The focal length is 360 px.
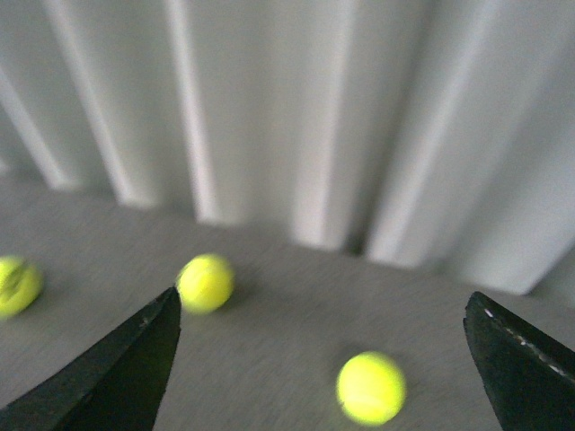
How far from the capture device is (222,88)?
1.367 feet

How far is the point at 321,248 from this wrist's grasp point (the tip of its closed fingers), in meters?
0.468

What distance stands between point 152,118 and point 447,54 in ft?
1.285

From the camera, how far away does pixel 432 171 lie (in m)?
0.411

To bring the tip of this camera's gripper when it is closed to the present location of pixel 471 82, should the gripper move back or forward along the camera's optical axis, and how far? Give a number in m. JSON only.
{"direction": "forward", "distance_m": 0.233}

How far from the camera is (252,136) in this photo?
19.13 inches

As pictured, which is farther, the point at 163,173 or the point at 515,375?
the point at 163,173

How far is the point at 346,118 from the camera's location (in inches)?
15.55

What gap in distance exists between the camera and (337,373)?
42.1cm

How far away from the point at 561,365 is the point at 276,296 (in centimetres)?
43.9

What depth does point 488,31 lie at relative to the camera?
300mm

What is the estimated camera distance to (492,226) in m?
0.488

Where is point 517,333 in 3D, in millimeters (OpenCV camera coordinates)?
(52, 26, 80)

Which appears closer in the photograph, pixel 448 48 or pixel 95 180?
pixel 448 48

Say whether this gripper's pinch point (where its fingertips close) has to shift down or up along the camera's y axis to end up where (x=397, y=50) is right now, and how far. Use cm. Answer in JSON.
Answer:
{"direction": "up", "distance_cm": 19.5}

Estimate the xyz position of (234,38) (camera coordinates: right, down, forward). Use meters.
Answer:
(-0.057, -0.196, 0.384)

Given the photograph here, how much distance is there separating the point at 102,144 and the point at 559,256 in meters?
0.648

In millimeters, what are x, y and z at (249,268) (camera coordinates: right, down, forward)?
(-57, 71, 531)

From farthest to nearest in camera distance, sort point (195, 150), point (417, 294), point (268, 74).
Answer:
point (417, 294)
point (195, 150)
point (268, 74)

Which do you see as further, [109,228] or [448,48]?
[109,228]

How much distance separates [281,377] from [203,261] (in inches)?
6.66

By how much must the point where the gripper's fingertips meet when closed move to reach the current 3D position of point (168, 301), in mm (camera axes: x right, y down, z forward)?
(-38, -2, -10)

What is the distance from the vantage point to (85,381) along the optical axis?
64 mm

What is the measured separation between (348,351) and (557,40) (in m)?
0.389

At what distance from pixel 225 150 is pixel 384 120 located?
0.209m

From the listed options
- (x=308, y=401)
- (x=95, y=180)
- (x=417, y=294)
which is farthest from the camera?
(x=95, y=180)

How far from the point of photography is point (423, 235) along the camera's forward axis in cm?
50.6
